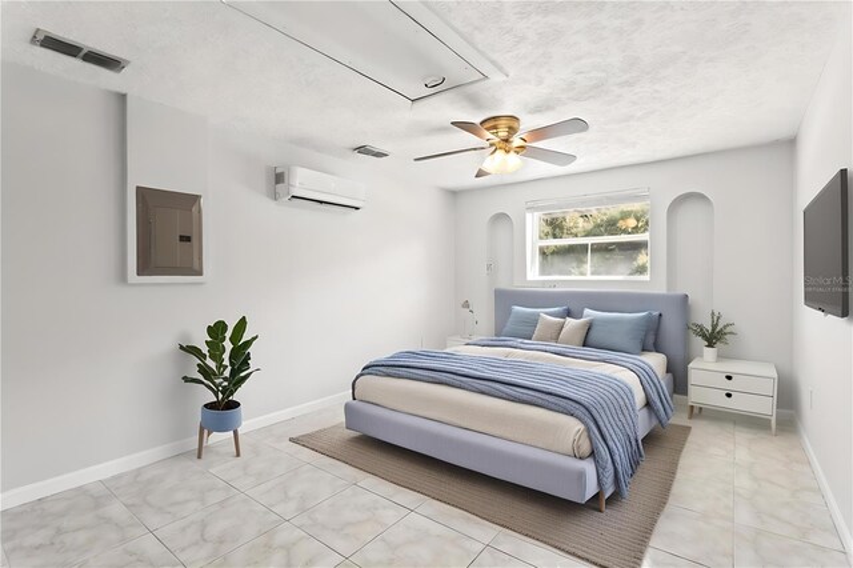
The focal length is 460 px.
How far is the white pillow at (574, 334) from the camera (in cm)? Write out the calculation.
Opposite edges: (580, 318), (571, 346)
Actual size ≈ 28.6 cm
Size in pixels = √((580 − 571)² + (346 − 318)²) = 29 px
Depth = focal length × actual size / size in pixels = 460 × 28.6 / 29 = 453.7 cm
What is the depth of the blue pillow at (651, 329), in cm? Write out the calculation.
Opposite edges: (655, 311), (648, 351)
Actual size ≈ 39.4 cm
Size in pixels = √((655 − 648)² + (351 − 311)²) = 41 px
Depth = focal length × actual size / size in pixels = 460 × 39.4 / 41 = 442.0 cm
